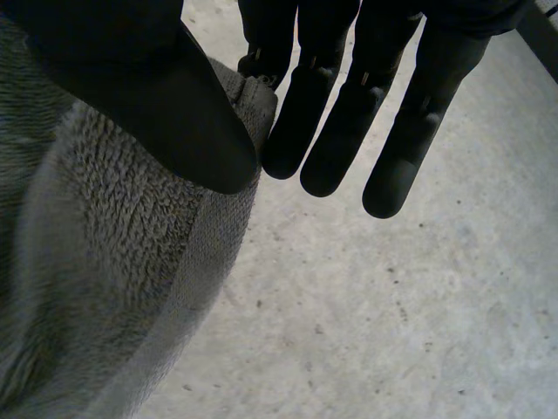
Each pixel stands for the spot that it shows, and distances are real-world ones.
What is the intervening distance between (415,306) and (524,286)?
30.1 cm

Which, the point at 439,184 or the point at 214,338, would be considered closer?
the point at 214,338

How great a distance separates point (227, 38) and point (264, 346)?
535 mm

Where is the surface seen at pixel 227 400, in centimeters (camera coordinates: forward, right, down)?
(44.5, -6.2, 25.2)

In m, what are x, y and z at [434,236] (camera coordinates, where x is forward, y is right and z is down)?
(0.673, 0.312, 0.060)

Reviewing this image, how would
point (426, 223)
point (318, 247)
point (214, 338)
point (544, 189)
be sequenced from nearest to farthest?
1. point (214, 338)
2. point (318, 247)
3. point (426, 223)
4. point (544, 189)

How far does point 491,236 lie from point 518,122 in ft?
1.338

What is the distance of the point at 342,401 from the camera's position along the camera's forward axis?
0.495m

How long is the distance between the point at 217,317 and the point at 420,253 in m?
0.397

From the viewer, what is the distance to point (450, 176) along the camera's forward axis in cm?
75.3

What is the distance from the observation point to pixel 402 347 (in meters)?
0.562

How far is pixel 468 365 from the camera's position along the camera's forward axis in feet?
1.959

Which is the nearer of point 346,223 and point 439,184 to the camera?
point 346,223

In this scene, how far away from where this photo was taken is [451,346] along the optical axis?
59.7cm

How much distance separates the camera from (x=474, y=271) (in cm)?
68.0

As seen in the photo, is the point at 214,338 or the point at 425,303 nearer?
the point at 214,338

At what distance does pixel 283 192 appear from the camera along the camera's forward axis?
0.586m

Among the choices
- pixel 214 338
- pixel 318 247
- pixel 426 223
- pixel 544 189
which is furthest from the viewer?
pixel 544 189

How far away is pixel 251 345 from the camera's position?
0.479 meters

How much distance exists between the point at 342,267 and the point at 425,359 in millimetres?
208

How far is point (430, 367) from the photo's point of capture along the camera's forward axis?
0.568 meters

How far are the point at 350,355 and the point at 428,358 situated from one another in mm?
151

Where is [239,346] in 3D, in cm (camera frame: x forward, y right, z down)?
(47.3, -5.0, 19.4)
